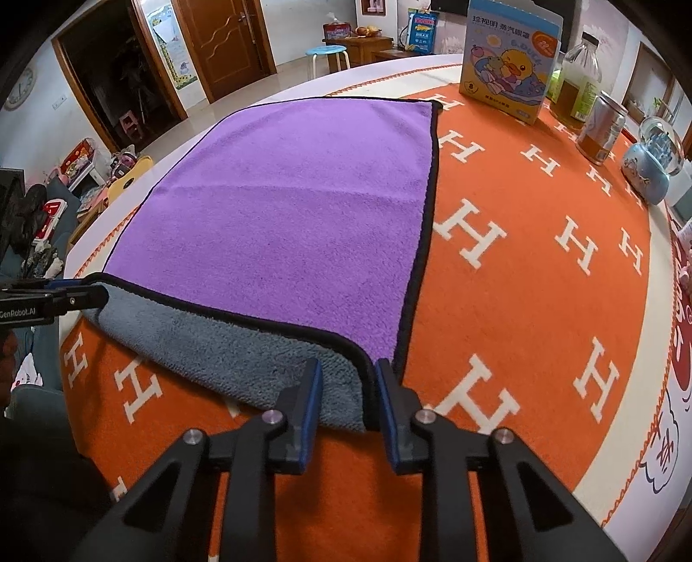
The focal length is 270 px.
Please tell me the depth of the point at x=214, y=211 as seen from the camera. Report lengths in millimeters. Write numbers in words.
one hundred ninety-four millimetres
What distance is the point at x=152, y=396 from the camera at, in millimeters? Write numbers in words.
one hundred thirty-seven millimetres
The point at x=373, y=176 — depth, in millimeters? Write numbers in words.
one hundred ninety-four millimetres
The point at x=152, y=396 and the point at x=214, y=211: distance, in millimeters? Write numbers in words.
one hundred fifty-three millimetres
Looking at this photo, what's the depth of the point at x=316, y=294, in millimeters? Write numbers in words.
one hundred fifty-five millimetres
the point at x=126, y=279 further from lens than the point at x=412, y=464
yes
Checking: how far is the point at x=333, y=120 from my camera right now, in millimeters? Write numbers in words.
two hundred thirty-eight millimetres
